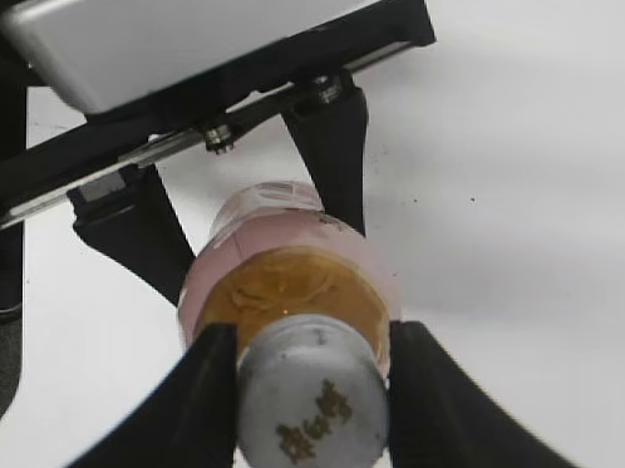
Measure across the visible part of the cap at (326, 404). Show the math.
Physical size: about 2.5 cm
Endpoints: (240, 404), (387, 404)
Size in the image = 387 - 240 = 147 px
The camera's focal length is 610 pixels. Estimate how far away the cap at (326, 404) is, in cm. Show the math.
Distance = focal length * physical size / size in the image = 610 * 2.5 / 147 = 10.4 cm
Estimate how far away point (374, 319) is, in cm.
14.3
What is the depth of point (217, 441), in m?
0.096
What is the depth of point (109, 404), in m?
0.323
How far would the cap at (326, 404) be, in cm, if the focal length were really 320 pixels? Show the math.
Distance = focal length * physical size / size in the image = 320 * 2.5 / 147 = 5.4 cm
